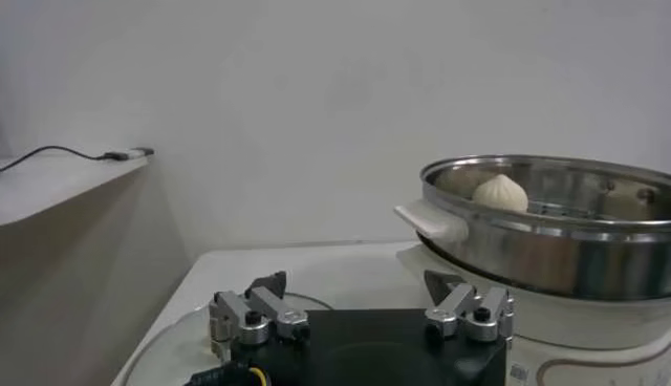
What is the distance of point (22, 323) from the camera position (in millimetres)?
772

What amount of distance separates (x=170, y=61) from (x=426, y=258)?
573mm

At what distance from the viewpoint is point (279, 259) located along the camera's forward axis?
69.3 cm

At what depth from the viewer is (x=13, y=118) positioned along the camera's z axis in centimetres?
64.6

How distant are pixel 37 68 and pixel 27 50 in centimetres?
3.1

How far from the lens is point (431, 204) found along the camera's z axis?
38.8 centimetres

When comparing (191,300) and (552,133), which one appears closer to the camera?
(191,300)

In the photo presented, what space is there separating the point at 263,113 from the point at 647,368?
64.3cm

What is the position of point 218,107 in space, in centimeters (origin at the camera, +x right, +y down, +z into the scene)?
(-23.2, -17.1, 66.1)

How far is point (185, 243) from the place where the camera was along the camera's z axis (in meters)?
0.74

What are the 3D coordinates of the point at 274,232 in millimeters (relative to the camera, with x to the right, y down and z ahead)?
(-140, 78, 746)

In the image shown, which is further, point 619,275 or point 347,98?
point 347,98

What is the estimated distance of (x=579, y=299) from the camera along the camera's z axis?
293 mm

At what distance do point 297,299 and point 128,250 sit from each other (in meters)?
0.43

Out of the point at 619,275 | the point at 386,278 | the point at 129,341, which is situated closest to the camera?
the point at 619,275

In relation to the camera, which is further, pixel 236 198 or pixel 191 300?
pixel 236 198

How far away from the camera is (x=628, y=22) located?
658mm

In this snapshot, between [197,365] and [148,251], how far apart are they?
0.41 meters

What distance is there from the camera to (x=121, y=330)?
0.80m

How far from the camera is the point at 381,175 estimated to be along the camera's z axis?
0.72m

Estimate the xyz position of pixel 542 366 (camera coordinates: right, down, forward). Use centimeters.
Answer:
(19.3, 16.1, 32.2)

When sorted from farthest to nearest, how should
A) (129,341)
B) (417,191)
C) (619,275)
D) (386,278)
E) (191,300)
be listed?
1. (129,341)
2. (417,191)
3. (386,278)
4. (191,300)
5. (619,275)

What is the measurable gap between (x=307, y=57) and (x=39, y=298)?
0.79m
